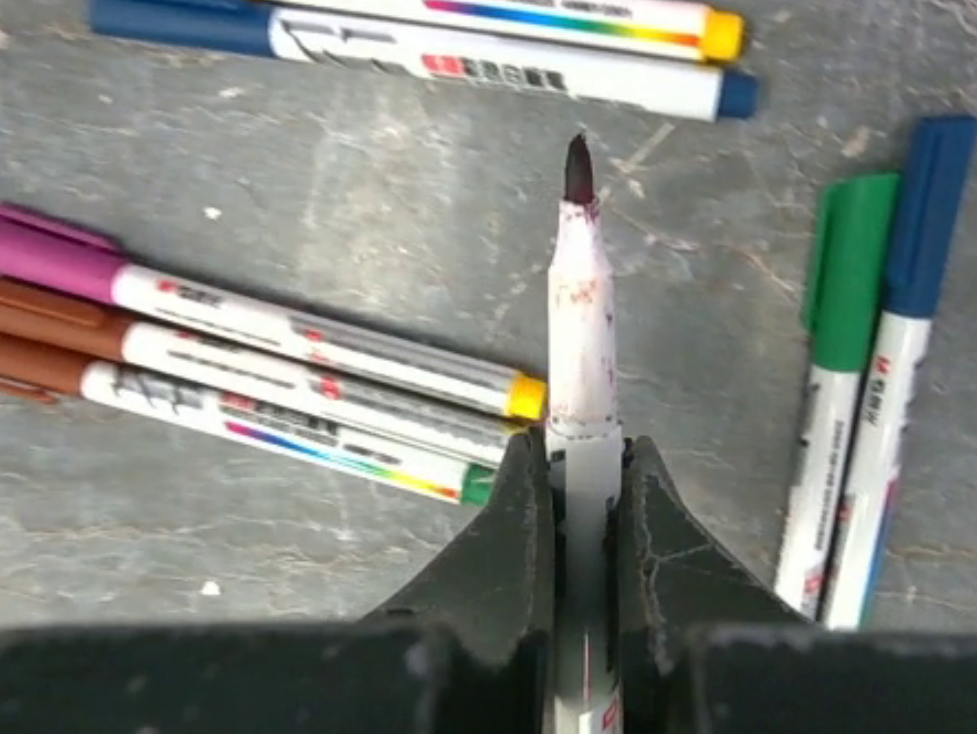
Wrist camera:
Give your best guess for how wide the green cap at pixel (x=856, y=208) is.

1.5 cm

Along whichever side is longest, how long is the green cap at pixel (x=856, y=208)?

4.0 cm

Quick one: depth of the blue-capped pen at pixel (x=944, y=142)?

16.9 cm

